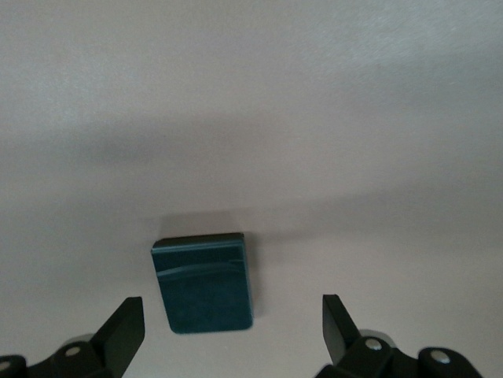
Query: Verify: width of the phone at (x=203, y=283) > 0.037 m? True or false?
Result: true
